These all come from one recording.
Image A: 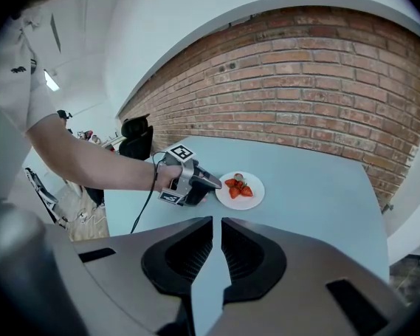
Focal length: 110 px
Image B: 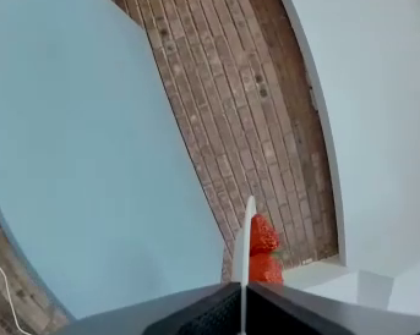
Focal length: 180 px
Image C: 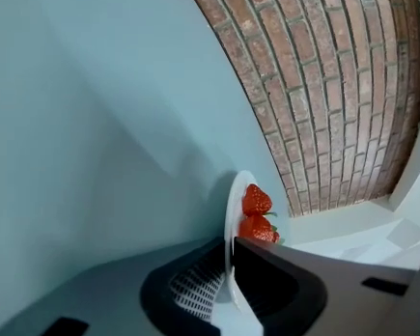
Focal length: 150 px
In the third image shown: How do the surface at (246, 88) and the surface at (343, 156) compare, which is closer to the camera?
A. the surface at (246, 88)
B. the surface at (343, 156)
A. the surface at (246, 88)
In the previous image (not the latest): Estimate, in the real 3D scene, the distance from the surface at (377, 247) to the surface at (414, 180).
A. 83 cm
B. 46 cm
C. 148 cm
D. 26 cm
B. 46 cm
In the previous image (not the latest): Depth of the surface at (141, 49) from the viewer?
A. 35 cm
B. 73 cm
B. 73 cm
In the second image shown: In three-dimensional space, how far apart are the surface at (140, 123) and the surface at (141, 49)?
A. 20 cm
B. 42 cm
B. 42 cm
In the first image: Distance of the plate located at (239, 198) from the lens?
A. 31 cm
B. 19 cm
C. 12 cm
A. 31 cm
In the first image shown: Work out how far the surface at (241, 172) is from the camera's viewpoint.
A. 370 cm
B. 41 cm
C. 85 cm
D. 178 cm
B. 41 cm
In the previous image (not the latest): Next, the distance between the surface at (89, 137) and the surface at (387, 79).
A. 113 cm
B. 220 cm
A. 113 cm
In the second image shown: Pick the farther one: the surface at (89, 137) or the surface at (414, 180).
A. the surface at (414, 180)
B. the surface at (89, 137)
A. the surface at (414, 180)
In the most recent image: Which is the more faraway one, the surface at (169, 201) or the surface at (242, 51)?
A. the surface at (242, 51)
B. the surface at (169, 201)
A. the surface at (242, 51)
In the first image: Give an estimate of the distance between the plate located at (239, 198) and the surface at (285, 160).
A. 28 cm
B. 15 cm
A. 28 cm
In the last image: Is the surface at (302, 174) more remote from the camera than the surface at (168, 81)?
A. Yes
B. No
A. Yes
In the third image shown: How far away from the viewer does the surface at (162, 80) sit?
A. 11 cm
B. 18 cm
A. 11 cm
